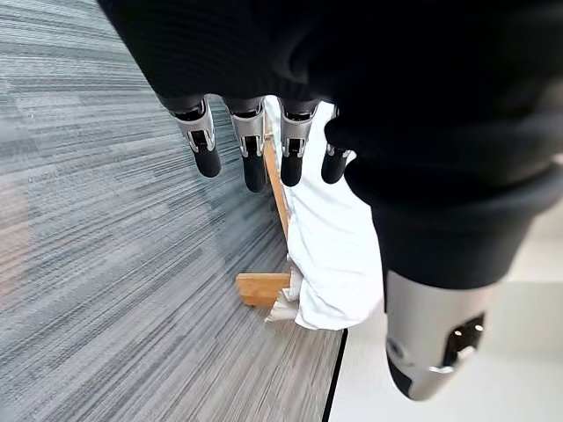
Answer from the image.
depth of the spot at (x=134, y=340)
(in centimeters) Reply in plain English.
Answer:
From the viewpoint of this photo, the spot at (x=134, y=340) is 69.6 cm away.
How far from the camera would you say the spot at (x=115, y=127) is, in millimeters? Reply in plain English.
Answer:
Measured from the camera, the spot at (x=115, y=127) is 685 mm away.
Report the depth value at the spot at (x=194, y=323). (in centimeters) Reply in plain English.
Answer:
The depth of the spot at (x=194, y=323) is 86.9 cm.
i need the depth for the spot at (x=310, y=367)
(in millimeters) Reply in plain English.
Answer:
From the viewpoint of this photo, the spot at (x=310, y=367) is 1603 mm away.
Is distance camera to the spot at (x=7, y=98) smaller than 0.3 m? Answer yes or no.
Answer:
No.
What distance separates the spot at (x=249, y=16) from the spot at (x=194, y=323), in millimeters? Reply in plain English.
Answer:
The real-world distance between the spot at (x=249, y=16) and the spot at (x=194, y=323) is approximately 924 mm.
